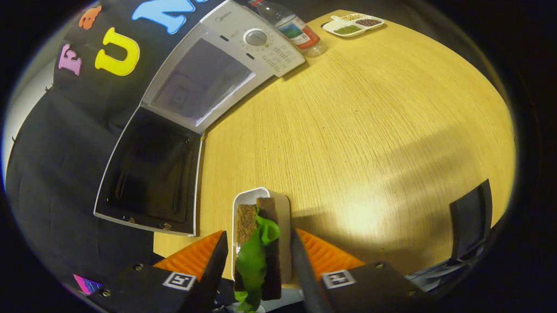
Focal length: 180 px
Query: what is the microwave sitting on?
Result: the wooden table
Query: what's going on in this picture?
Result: a gripper is working over a wooden table with a white microwave standing open, a plastic bottle, a divided tray, and some brown bread-like food with a green leaf.
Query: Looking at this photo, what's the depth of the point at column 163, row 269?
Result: 59 mm
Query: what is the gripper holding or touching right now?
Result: it seems to be holding a green leafy piece that looks like lettuce.
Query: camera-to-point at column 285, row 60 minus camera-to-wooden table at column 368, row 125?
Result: 105 mm
